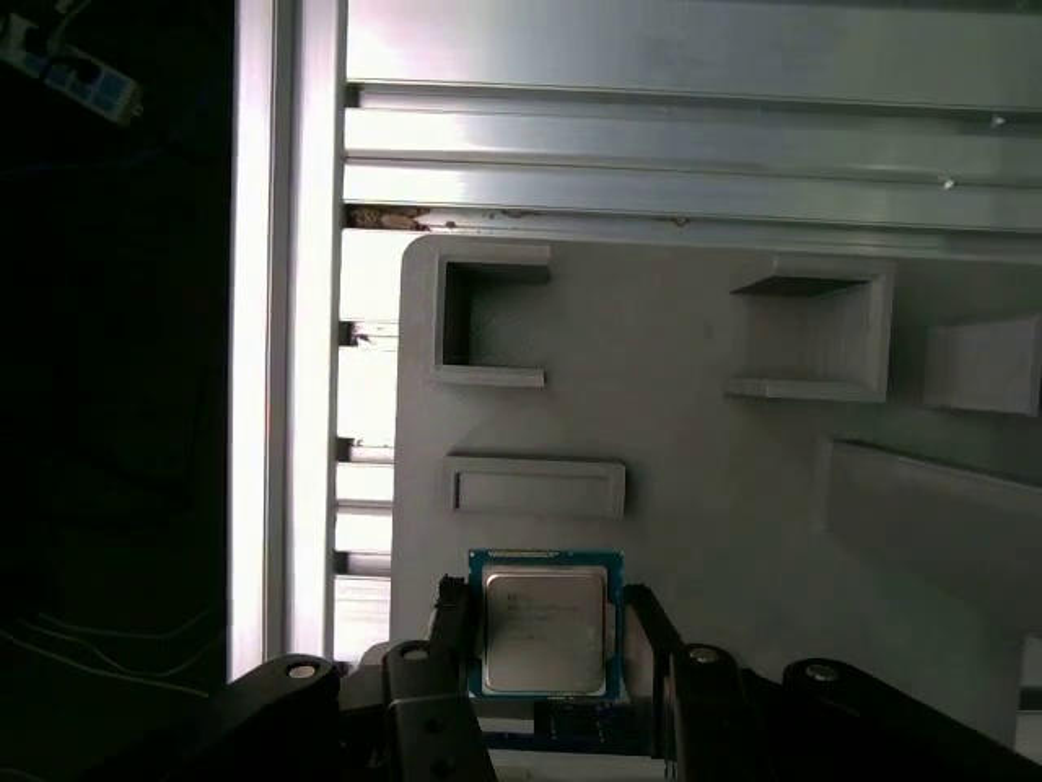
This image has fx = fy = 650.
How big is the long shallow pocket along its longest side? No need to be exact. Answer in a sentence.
The overall length of the long shallow pocket works out to 6 cm.
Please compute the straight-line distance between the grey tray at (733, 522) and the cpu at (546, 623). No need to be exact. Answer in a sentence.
The vector from the grey tray to the cpu has a length of 9 cm.
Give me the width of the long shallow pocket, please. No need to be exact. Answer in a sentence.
The true width of the long shallow pocket is 2 cm.
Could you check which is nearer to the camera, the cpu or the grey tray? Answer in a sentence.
Looking at the cpu and the grey tray, the camera sits closer to the cpu.
